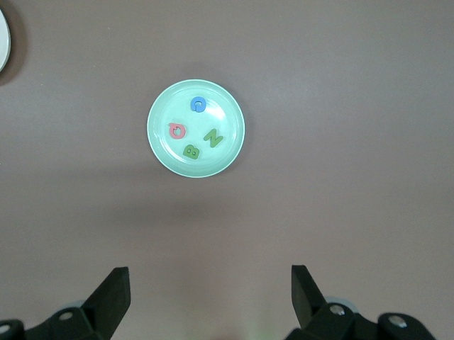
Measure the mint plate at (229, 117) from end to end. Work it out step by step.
Actual size ~ 20.0 cm
Endpoints: (196, 79), (196, 178)
Apparent size = 178 - 79 = 99 px
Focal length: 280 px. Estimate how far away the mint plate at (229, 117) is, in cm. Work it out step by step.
Distance from the camera = focal length * actual size / apparent size = 280 * 20.0 / 99 = 56.6 cm
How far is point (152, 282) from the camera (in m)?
0.639
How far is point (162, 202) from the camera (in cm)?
60.8
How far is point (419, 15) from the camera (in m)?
0.540
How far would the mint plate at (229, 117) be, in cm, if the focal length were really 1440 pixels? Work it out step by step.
Distance from the camera = focal length * actual size / apparent size = 1440 * 20.0 / 99 = 290.9 cm
